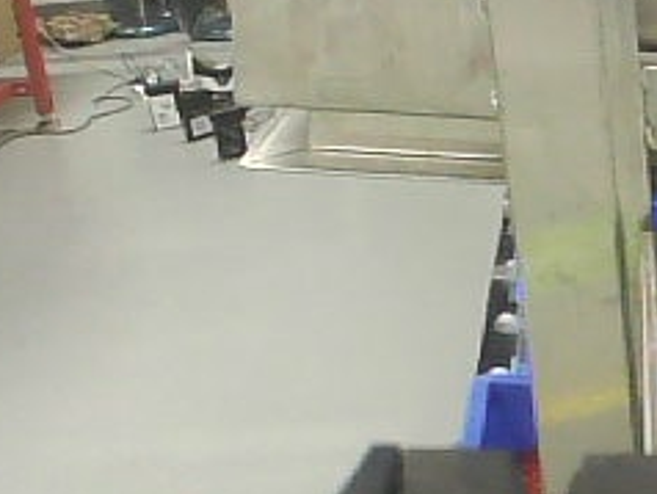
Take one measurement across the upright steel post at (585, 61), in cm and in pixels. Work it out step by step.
Actual span ≈ 6.0 cm
Opposite edges: (497, 69), (635, 57)
Span in pixels = sqrt((635 - 497)^2 + (69 - 57)^2) = 139 px
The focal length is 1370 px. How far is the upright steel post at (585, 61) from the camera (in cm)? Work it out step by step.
Distance = focal length * actual span / span in pixels = 1370 * 6.0 / 139 = 59.1 cm
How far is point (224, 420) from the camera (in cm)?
208.7
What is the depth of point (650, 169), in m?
0.628
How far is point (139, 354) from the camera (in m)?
2.346
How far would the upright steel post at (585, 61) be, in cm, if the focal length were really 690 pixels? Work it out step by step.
Distance = focal length * actual span / span in pixels = 690 * 6.0 / 139 = 29.8 cm
